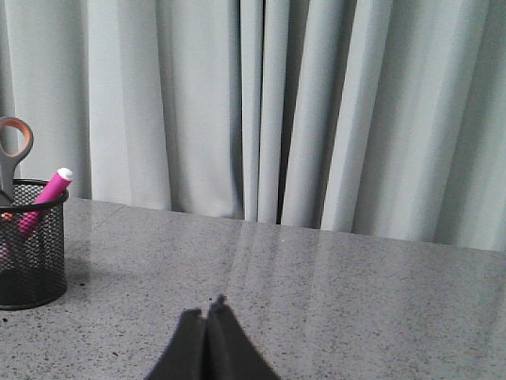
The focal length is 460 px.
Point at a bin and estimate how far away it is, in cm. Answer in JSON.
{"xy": [14, 250], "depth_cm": 39.4}
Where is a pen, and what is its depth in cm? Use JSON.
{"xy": [47, 196], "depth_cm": 42.1}
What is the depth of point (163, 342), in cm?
37.8
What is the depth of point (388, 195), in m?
0.681
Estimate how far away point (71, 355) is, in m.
0.353
